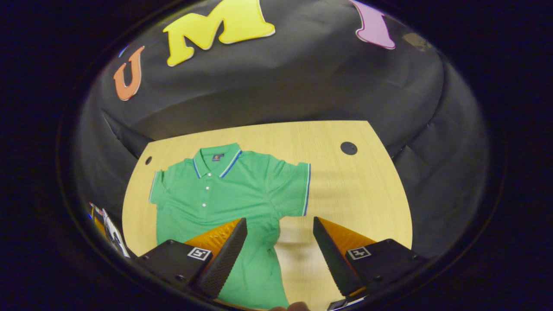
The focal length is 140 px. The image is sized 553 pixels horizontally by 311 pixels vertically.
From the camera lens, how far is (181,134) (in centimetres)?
52.7

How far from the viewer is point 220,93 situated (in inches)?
14.49

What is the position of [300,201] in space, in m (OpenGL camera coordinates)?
(0.052, -0.111, -0.300)

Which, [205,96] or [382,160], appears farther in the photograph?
[205,96]

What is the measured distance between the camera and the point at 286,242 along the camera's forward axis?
24.1 cm

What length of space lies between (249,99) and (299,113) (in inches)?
7.02

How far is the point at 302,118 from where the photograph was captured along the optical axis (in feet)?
1.566

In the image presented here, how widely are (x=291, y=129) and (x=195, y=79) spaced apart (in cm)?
38.1

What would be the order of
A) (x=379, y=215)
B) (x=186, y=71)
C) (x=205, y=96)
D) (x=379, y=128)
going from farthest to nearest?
(x=379, y=128), (x=205, y=96), (x=186, y=71), (x=379, y=215)

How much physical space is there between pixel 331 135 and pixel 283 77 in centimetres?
25.4

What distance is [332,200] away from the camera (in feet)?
0.951

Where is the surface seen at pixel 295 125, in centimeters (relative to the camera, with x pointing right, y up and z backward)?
(6.3, 13.4, -47.6)

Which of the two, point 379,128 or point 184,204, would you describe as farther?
point 379,128

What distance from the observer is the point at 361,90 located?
33.7 cm

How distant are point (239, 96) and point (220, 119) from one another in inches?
5.43

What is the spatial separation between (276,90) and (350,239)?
0.429 meters

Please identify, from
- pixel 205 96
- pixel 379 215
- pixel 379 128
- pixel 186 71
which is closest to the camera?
pixel 379 215

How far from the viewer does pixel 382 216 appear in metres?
0.235

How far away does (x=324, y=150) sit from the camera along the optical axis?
0.388 metres

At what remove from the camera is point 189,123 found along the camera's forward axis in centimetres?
47.2

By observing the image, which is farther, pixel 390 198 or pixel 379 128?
pixel 379 128

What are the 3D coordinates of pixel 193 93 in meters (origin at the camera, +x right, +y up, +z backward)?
(-0.279, 0.250, -0.349)

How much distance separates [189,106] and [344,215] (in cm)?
60.9
